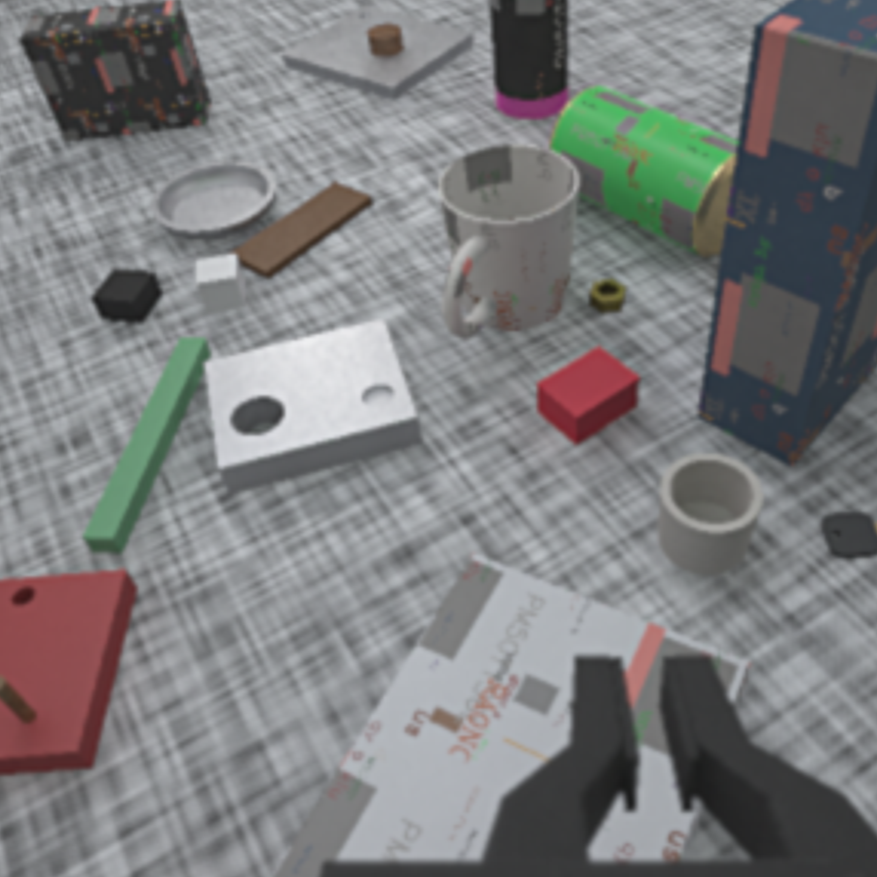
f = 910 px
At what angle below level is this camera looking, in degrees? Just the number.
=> 47
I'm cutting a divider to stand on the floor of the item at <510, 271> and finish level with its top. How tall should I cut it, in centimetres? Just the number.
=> 7.5
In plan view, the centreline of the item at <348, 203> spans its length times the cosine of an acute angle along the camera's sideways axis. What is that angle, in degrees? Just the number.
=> 51
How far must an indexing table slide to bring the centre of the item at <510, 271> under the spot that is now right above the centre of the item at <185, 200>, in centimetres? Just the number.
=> 22.2
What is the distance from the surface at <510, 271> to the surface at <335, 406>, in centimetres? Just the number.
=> 11.6
